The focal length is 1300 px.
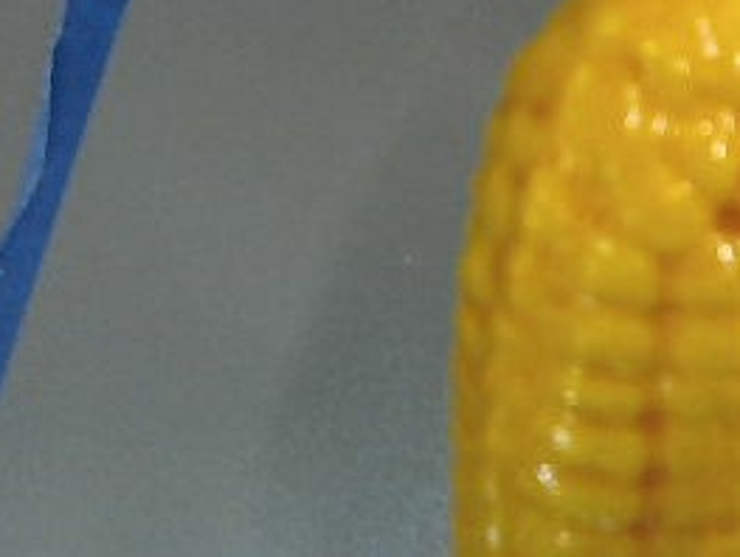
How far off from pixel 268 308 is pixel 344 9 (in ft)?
0.165

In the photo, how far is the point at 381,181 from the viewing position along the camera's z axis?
0.663 feet

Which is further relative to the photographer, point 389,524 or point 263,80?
point 389,524

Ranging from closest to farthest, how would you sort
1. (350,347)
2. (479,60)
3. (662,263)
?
1. (662,263)
2. (479,60)
3. (350,347)

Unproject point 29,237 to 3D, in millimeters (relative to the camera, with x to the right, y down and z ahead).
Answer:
(-53, -7, 215)

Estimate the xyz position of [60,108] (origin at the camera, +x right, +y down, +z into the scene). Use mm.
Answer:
(-47, -27, 206)

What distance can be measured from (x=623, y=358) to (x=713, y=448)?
12 mm

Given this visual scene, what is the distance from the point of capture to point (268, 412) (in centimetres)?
21.9

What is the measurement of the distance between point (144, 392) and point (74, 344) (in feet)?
0.045

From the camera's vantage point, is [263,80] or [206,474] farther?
[206,474]

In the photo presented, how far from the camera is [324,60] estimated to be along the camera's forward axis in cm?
19.7

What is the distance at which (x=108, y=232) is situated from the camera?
8.36 inches

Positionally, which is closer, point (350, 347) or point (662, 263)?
point (662, 263)

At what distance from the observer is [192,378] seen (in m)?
0.219

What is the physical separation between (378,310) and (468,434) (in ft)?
0.259

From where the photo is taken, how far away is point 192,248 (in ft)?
0.693

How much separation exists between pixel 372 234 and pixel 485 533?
8.3 centimetres

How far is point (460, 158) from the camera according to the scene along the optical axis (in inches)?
7.83

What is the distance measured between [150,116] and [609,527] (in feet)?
0.363

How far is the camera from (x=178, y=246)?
0.211 metres

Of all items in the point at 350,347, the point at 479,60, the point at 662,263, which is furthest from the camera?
the point at 350,347

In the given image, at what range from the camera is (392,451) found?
0.219 meters

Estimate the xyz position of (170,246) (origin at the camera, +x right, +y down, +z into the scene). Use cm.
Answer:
(-3.1, -0.5, 21.2)
